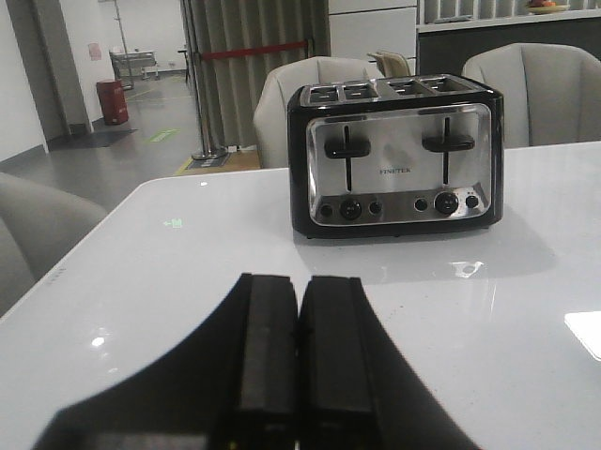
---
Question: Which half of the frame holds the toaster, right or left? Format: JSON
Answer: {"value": "right"}

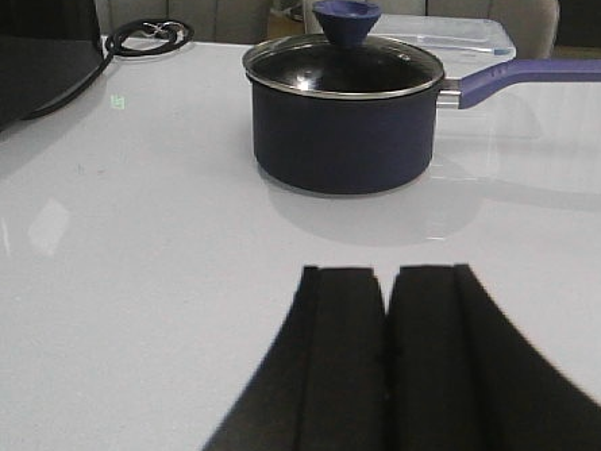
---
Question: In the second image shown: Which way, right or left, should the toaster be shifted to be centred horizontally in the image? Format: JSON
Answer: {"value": "right"}

